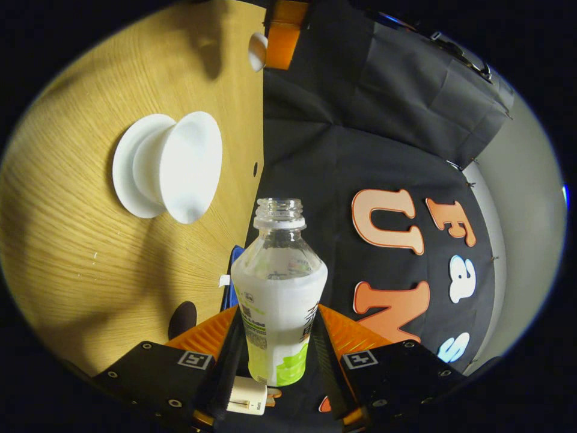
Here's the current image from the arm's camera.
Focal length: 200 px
Measured from the camera, the spot at 298,147 is 72.6 cm away.
From the viewpoint of this photo, the spot at 425,141 is 80.7 cm away.
In camera coordinates, the spot at 353,287 has a depth of 51.7 cm.
Seen from the camera, the spot at 381,322 lies at a depth of 45.6 cm.
The actual distance between the spot at 403,139 and the spot at 353,287 is close to 88.1 cm.
In camera coordinates, the spot at 403,139 has a depth of 82.1 cm.
The distance between the camera and the spot at 437,227 comes out to 65.6 cm.
The photo places the spot at 297,82 at a depth of 66.2 cm.
